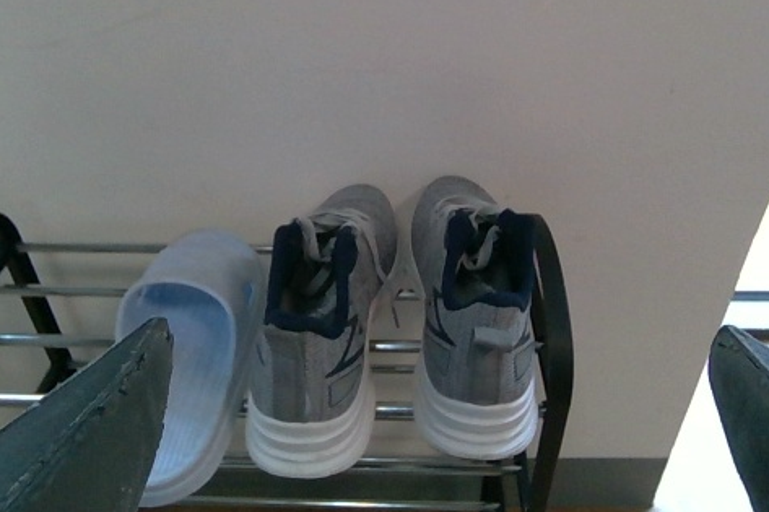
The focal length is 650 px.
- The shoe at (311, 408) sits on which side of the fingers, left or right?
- left
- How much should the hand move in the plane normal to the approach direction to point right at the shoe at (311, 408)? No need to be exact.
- left: 0.06 m, down: 0.24 m
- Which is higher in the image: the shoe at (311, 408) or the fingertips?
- the fingertips
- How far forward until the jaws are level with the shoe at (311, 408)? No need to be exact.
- 0.20 m
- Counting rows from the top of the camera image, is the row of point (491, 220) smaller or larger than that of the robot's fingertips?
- smaller
